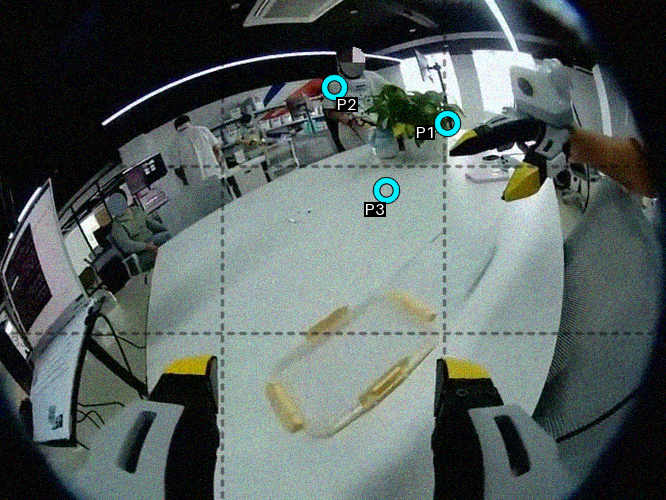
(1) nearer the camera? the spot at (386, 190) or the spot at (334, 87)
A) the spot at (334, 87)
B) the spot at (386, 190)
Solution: B
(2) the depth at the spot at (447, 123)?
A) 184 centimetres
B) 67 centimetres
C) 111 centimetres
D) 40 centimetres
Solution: B
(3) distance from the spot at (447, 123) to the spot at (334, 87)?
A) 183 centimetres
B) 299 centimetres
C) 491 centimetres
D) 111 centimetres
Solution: D
